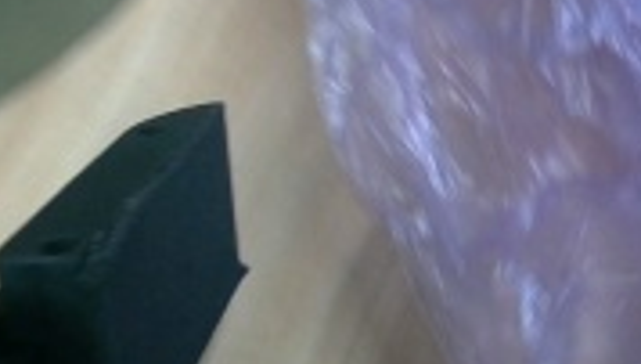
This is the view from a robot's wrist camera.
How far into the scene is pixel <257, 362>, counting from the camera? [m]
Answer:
0.121 m
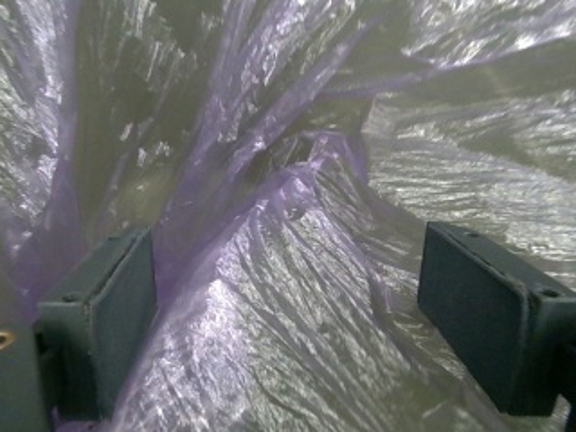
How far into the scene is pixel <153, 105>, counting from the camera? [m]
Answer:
0.151 m
